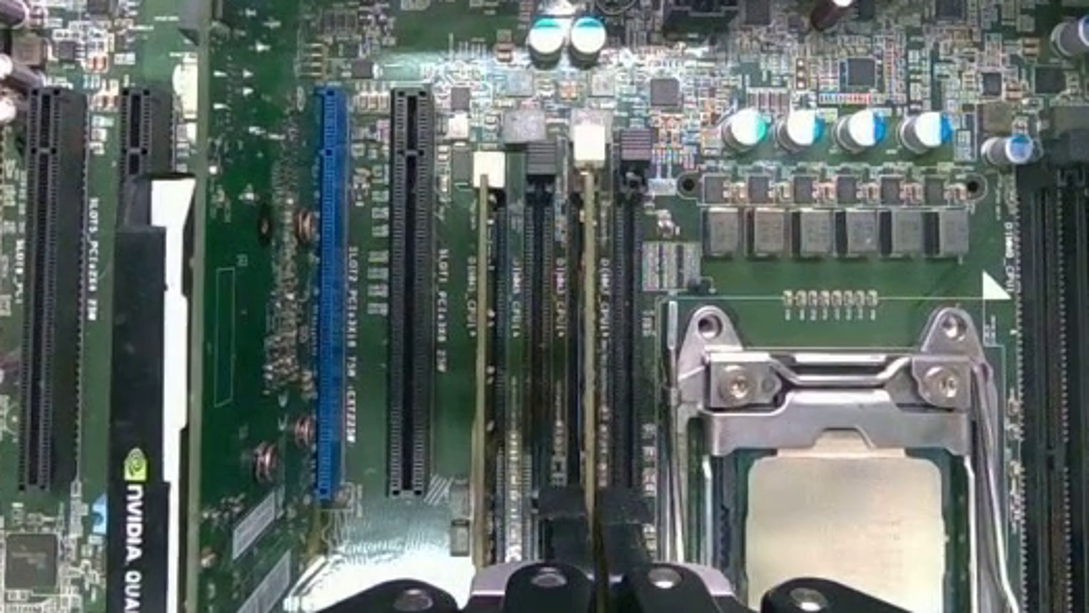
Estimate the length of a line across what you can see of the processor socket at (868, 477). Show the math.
Real span ≈ 7.3 cm
Edge pixels: (672, 476), (1002, 479)
Span in the image = √((1002 - 672)² + (479 - 476)²) = 330 px
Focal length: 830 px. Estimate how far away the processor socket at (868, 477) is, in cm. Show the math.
Distance from the camera = focal length × real span / span in the image = 830 × 7.3 / 330 = 18.4 cm
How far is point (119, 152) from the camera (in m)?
0.190
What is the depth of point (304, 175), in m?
0.166
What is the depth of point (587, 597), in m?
0.107
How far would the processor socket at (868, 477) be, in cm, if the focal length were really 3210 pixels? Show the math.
Distance from the camera = focal length × real span / span in the image = 3210 × 7.3 / 330 = 71.0 cm
